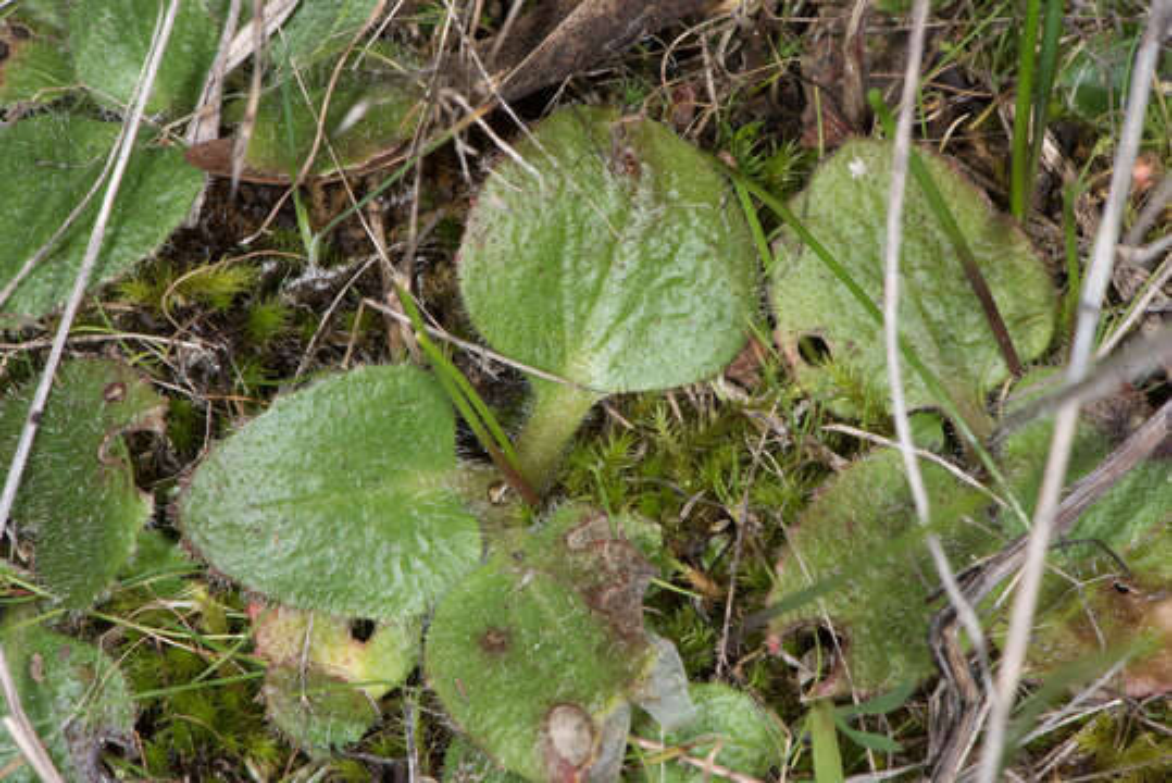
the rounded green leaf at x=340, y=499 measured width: 2.0 centimeters
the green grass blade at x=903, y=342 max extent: 3.8 centimeters
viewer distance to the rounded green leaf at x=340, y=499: 13.0 centimeters
